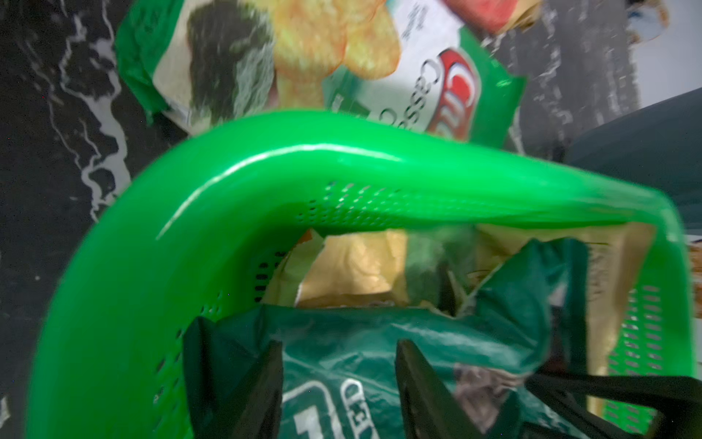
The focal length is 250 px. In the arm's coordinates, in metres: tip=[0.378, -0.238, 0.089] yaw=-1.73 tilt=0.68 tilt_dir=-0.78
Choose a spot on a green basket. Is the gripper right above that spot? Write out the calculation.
Green basket: at (201, 195)
Where the gripper would land: (338, 348)
Error right in the image ~ -0.048 m
Error up in the image ~ 0.053 m
Image right, in the arm's axes = (cos(yaw), sin(yaw)) = (cos(-1.73), sin(-1.73)) = (-0.159, -0.987)
Image up, in the arm's axes = (-sin(yaw), cos(yaw)) = (0.987, -0.159)
Move = error right * image right + error up * image up = -0.048 * (-0.159, -0.987) + 0.053 * (0.987, -0.159) = (0.060, 0.039) m
Goal = tip + move = (0.378, -0.238) + (0.060, 0.039) = (0.438, -0.199) m
Length of the move = sqrt(0.060**2 + 0.039**2) = 0.072 m
Lined up (within 0.02 m)? 0.072 >= 0.02, so no
